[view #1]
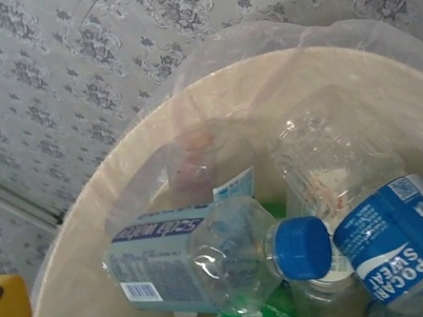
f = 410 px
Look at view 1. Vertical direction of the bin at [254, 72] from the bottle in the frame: up
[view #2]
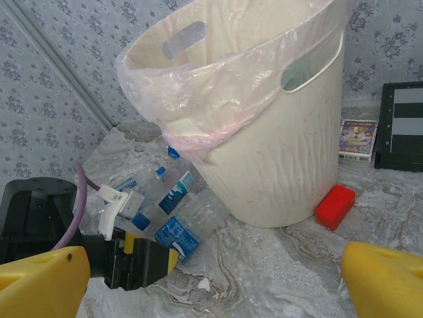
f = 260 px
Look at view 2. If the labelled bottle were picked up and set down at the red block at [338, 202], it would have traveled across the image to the right.
